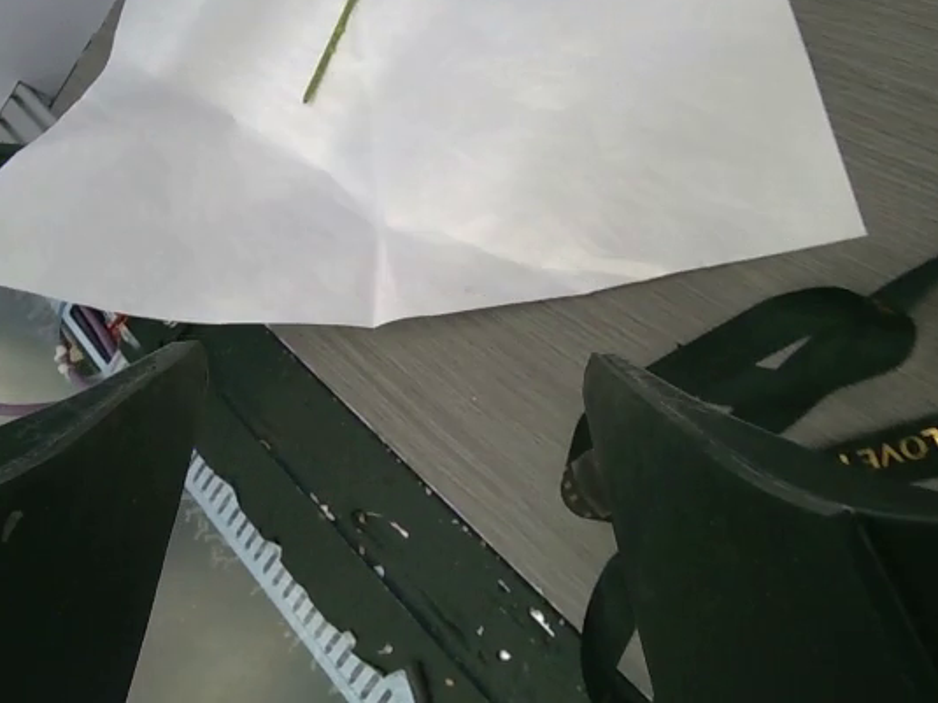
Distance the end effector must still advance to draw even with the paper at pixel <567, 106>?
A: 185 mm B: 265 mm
B

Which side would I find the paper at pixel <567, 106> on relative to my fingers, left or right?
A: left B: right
B

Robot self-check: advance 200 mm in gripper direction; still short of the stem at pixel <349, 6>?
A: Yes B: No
A

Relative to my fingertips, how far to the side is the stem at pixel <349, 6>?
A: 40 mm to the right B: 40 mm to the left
B

